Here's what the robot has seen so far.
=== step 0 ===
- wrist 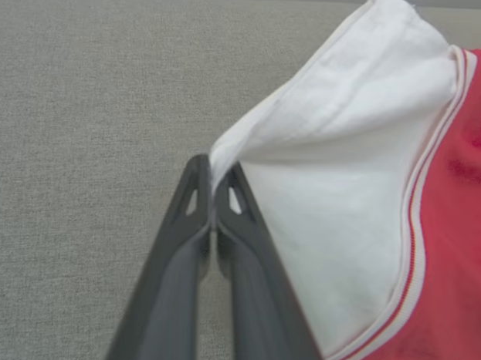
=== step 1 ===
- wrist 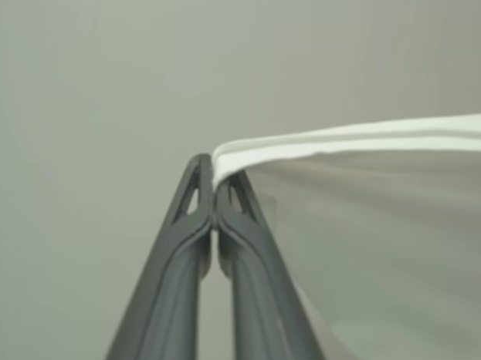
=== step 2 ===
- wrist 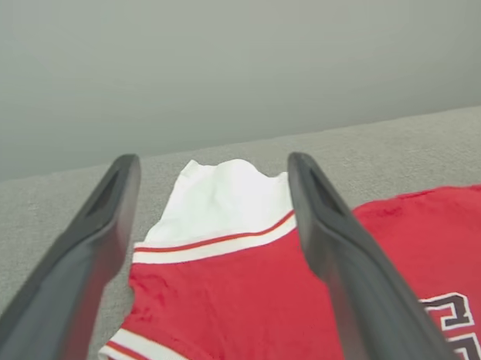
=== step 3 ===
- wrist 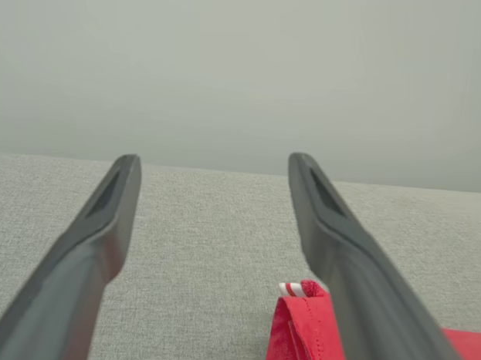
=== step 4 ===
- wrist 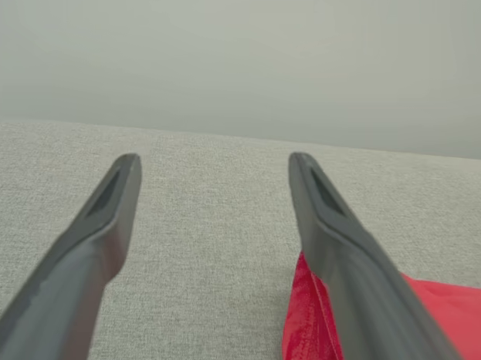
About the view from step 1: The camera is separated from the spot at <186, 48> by 37.3 centimeters.
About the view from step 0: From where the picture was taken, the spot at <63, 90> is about 29.2 centimeters away.
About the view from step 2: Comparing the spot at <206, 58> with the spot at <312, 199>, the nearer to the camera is the spot at <312, 199>.
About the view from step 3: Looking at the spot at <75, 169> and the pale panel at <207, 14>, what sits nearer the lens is the spot at <75, 169>.
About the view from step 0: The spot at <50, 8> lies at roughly 35.7 centimeters from the camera.
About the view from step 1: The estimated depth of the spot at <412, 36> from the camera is 41.0 centimeters.
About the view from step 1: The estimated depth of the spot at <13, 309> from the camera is 41.2 centimeters.
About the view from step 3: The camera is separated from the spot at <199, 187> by 44.3 centimeters.
